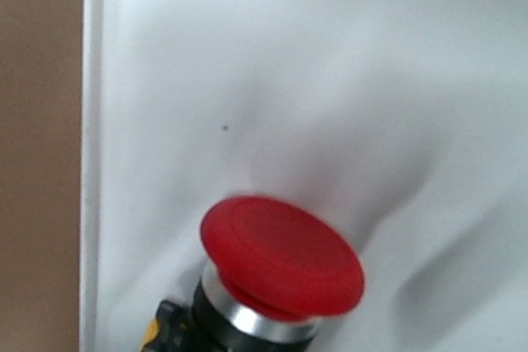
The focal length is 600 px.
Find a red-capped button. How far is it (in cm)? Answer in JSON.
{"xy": [282, 261], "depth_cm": 15.3}
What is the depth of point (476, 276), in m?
0.178
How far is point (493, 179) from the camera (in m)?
0.166
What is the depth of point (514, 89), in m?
0.154
